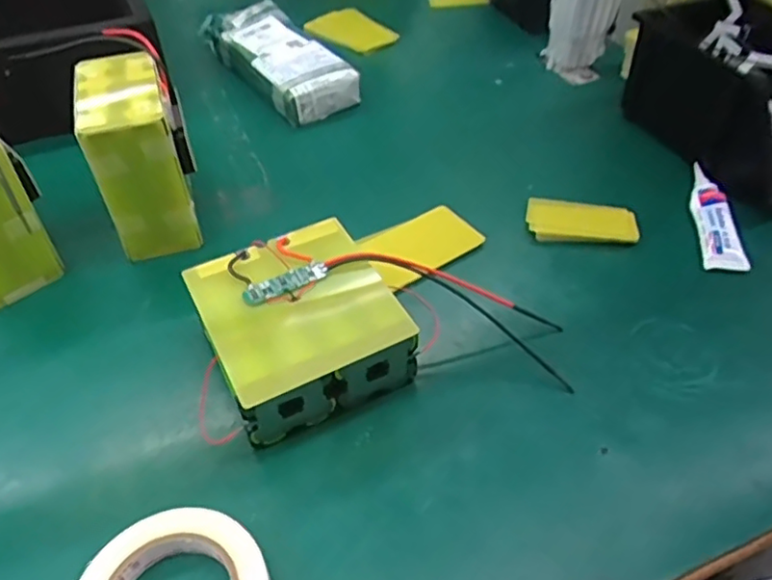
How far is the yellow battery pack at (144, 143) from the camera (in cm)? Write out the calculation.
Edge pixels: (110, 55), (156, 257)
Physical size ≈ 20.6 cm
Size in pixels = sqrt((156 - 110)^2 + (257 - 55)^2) = 207 px
Focal length ≈ 620 px
Depth = focal length * physical size / size in pixels = 620 * 20.6 / 207 = 61.7 cm
